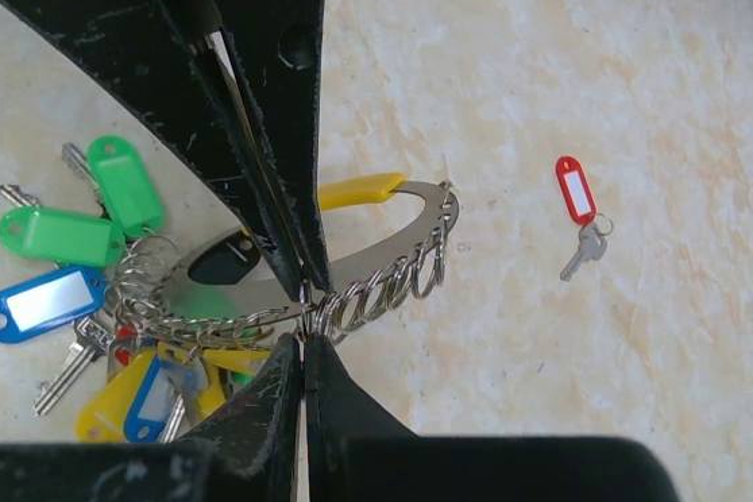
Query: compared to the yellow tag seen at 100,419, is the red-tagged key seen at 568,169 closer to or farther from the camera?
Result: Farther.
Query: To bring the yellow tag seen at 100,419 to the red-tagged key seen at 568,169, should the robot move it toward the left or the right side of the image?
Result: Right.
